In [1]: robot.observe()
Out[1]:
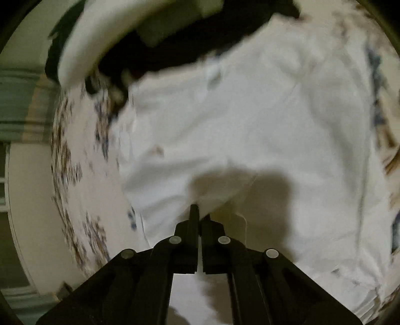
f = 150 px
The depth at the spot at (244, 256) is 2.5 inches.
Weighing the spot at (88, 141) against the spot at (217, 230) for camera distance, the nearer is the spot at (217, 230).
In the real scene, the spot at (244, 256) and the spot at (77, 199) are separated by 22.2 inches, point to point.
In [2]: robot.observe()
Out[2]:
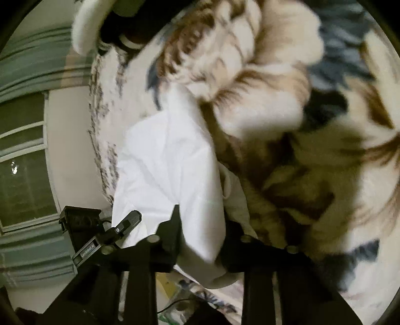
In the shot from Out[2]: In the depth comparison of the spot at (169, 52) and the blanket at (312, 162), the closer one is the blanket at (312, 162).
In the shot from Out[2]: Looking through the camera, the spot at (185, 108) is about 3.9 inches away.
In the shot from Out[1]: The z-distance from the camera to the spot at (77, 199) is 16.0 inches.
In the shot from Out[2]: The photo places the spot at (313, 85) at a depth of 2.4 inches.
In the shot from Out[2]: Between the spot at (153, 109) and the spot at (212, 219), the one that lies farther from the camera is the spot at (153, 109).
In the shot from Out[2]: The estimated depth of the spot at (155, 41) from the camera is 7.0 inches.
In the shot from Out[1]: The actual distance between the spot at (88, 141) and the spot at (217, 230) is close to 16.7 inches.
